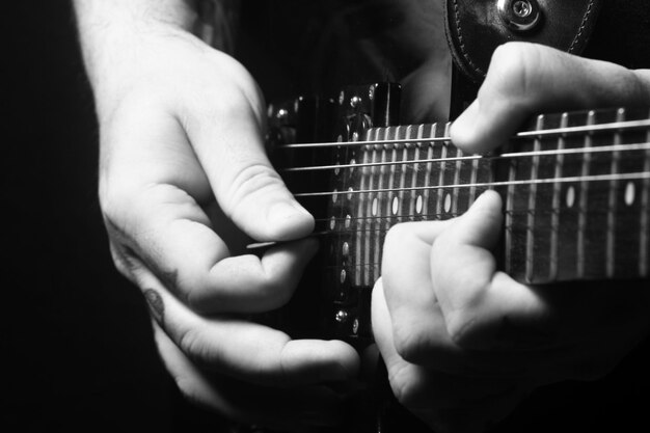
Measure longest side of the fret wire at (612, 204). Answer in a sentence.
I'd put the fret wire at (612, 204) at 5.3 centimetres.
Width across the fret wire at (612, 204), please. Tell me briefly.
The fret wire at (612, 204): about 0.3 centimetres.
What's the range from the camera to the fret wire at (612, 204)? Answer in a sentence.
The fret wire at (612, 204) sits about 34.9 centimetres away.
